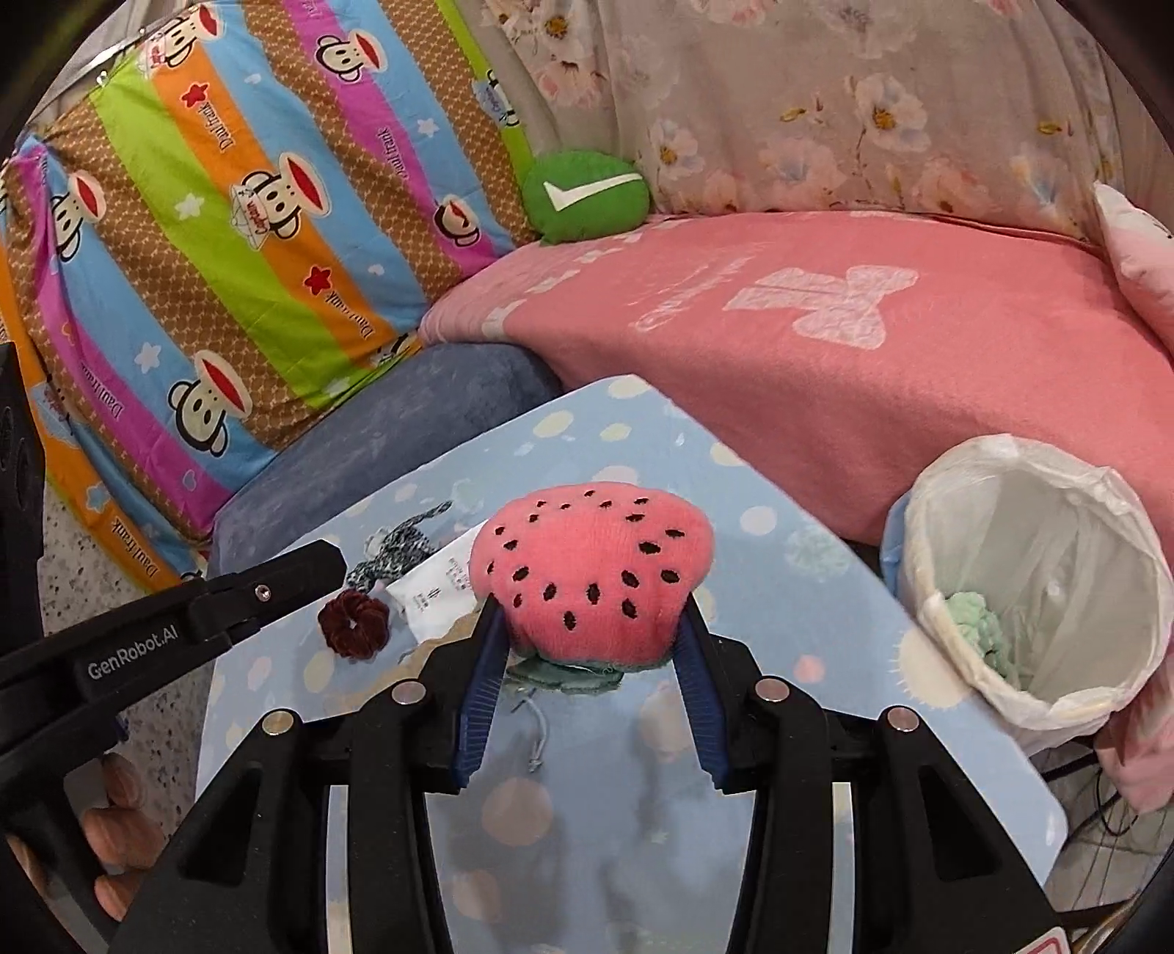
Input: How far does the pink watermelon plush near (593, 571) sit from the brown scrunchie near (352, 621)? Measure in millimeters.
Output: 355
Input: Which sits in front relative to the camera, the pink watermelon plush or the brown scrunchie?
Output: pink watermelon plush
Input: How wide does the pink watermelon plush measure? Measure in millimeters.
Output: 61
